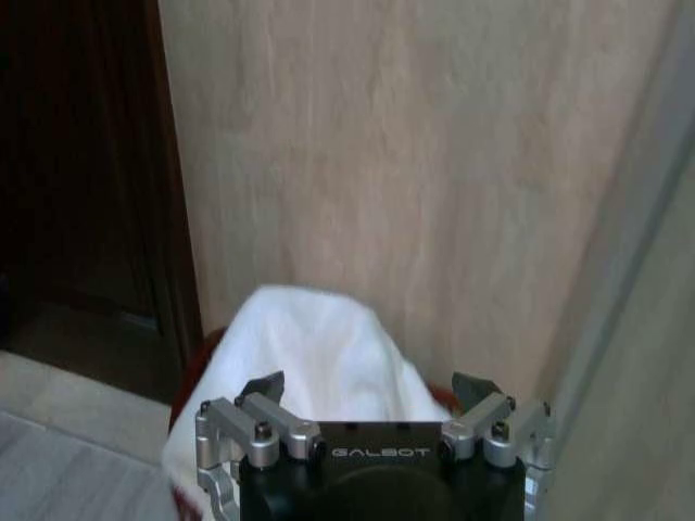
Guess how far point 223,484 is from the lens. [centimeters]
~15.2 centimeters

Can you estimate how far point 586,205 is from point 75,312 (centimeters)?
~92.6 centimeters

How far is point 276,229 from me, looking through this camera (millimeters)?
~444 millimeters

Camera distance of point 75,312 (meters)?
~0.749 meters

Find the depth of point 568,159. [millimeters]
~343 millimeters

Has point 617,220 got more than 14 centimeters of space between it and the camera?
yes

